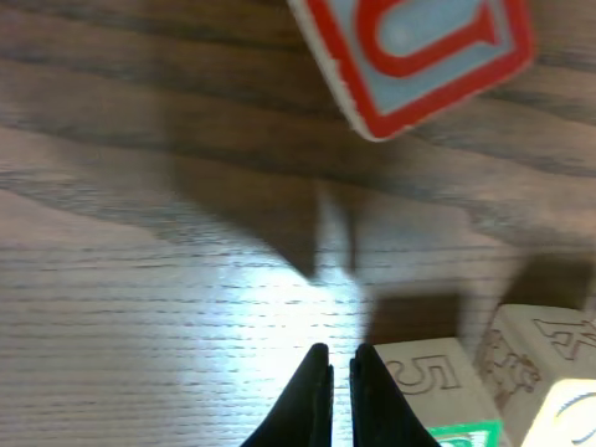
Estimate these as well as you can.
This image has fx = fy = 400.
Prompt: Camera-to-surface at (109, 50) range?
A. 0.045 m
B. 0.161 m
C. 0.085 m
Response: C

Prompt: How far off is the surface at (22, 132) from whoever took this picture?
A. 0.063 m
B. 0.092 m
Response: B

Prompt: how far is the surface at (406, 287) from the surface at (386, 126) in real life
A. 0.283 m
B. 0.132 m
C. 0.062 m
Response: C

